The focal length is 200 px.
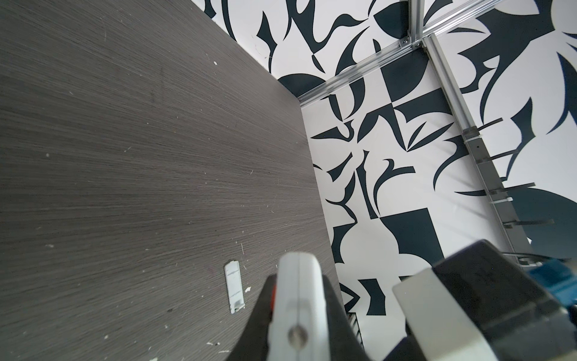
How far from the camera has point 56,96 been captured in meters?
0.185

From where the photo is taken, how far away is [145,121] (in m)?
0.248

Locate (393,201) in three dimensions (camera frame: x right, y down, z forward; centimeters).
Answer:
(30.4, 8.3, 62.6)

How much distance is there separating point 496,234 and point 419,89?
42.4 centimetres

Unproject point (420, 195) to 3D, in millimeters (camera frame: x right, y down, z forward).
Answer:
(368, 62, 594)

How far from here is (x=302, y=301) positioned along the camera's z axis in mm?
68

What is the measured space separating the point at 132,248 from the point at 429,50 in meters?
0.804

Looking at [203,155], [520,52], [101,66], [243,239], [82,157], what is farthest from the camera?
[520,52]

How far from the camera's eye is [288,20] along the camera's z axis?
1.676 feet

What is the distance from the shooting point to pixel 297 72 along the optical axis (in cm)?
67.8

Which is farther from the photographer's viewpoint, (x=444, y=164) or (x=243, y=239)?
(x=444, y=164)

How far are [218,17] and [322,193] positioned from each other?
22.20 inches

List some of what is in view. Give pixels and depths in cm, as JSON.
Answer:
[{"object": "cover", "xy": [233, 286], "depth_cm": 28.9}, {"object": "remote control", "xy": [298, 300], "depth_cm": 6.8}]

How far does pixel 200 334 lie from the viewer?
0.235 meters

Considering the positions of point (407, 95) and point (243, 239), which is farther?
point (407, 95)

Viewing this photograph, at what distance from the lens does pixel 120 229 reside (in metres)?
0.199

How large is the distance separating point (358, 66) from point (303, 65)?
7.84 inches

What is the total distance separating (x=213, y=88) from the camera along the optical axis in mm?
371
